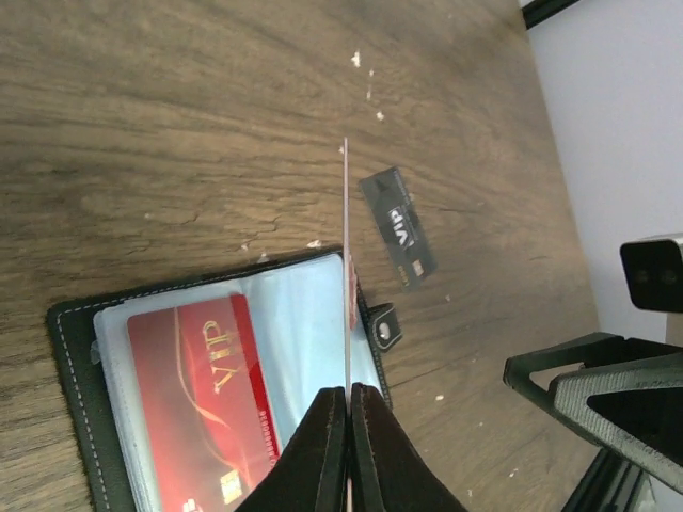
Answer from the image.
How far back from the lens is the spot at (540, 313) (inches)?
around 18.6 in

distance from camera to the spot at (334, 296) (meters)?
around 0.228 m

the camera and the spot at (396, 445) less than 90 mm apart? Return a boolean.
true

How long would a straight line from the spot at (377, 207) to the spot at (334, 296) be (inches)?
around 3.5 in

